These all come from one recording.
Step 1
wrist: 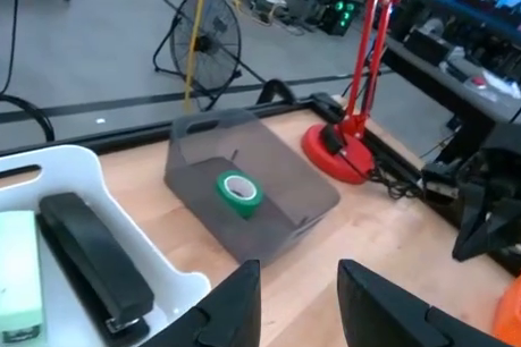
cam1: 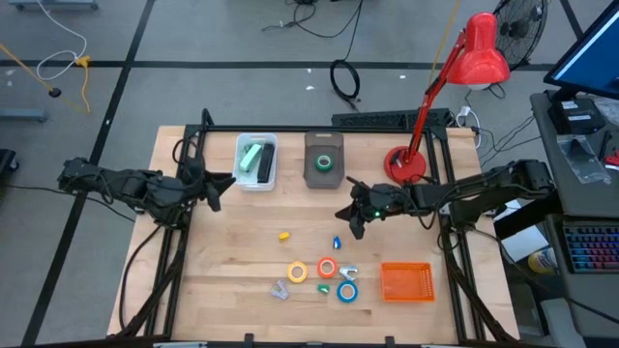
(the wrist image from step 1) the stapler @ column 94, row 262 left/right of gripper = Left
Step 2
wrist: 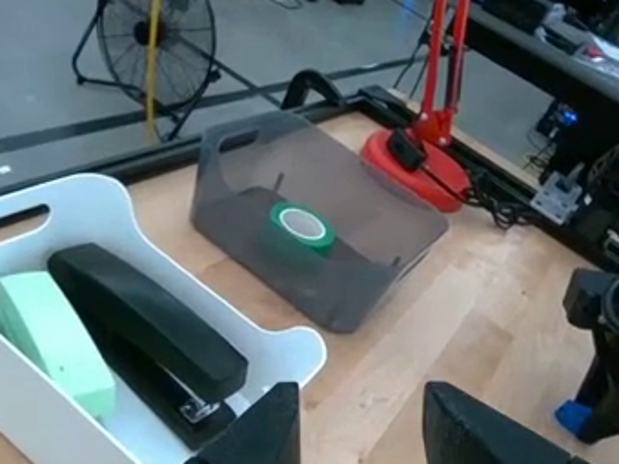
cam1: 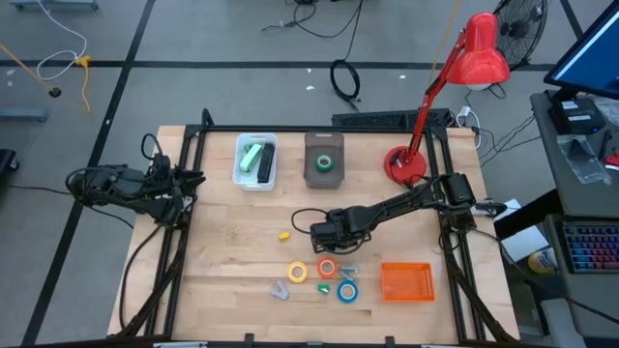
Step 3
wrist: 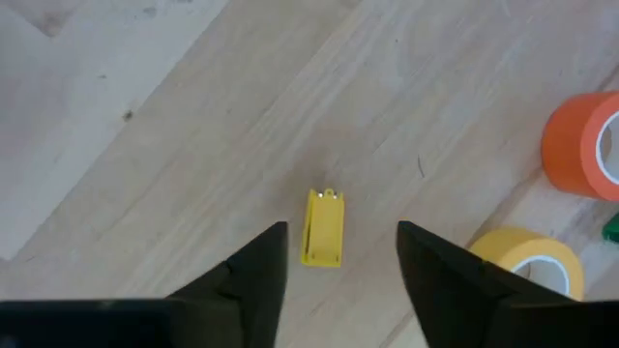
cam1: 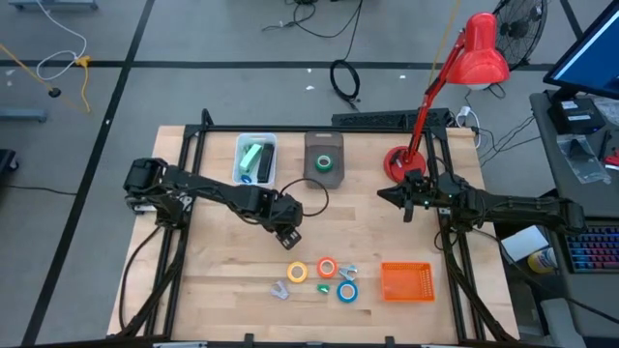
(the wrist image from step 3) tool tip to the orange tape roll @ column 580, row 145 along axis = 63 mm
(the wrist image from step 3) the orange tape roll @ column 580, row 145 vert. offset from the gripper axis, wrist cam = 15 mm up
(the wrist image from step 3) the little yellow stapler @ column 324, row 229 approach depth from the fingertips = 37 mm
